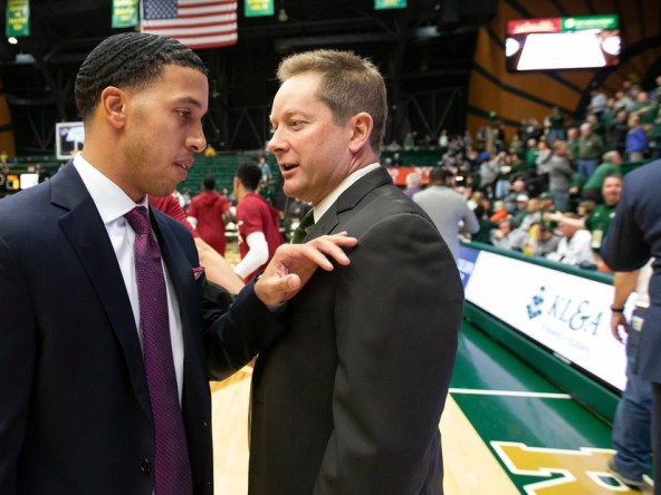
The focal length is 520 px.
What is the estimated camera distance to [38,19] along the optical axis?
18486 mm

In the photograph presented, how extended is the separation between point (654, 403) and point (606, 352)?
1.93 metres

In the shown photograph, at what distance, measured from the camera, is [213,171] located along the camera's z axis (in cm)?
2181

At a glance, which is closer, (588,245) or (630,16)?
(588,245)

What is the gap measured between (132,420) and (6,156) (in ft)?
87.4

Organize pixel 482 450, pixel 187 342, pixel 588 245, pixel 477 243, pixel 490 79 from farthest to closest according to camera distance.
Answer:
1. pixel 490 79
2. pixel 477 243
3. pixel 588 245
4. pixel 482 450
5. pixel 187 342

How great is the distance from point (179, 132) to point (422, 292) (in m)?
0.61

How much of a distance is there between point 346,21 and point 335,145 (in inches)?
804

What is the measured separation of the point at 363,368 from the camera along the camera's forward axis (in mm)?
967

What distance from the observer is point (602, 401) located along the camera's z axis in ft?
12.0

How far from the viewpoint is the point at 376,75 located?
122 cm

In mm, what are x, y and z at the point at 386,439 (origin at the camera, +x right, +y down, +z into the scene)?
(100, 345, 938)

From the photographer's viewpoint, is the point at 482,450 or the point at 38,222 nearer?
the point at 38,222

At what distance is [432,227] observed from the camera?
1039 mm

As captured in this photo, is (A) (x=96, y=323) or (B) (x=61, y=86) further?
(B) (x=61, y=86)

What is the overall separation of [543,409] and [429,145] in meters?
20.9

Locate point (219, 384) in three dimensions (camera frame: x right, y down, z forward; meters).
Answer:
(-0.95, 1.17, 4.39)

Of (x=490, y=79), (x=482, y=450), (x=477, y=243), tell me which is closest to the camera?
(x=482, y=450)

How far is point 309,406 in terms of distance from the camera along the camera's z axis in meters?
1.09

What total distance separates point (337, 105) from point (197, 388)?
729 millimetres

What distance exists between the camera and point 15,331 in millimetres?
884

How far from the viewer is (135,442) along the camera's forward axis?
1.03 meters

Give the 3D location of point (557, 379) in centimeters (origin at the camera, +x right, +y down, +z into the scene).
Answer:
(182, 106, 430)
